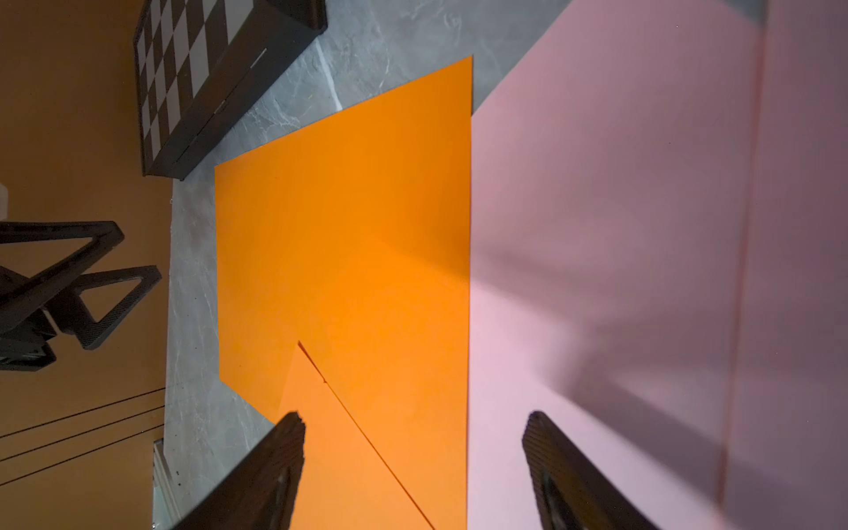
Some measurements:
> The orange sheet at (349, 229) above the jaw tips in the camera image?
Yes.
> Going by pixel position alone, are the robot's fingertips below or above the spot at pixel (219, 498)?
Above.
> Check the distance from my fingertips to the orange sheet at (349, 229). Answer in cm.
11.6cm.
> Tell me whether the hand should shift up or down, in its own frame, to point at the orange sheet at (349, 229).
Up.
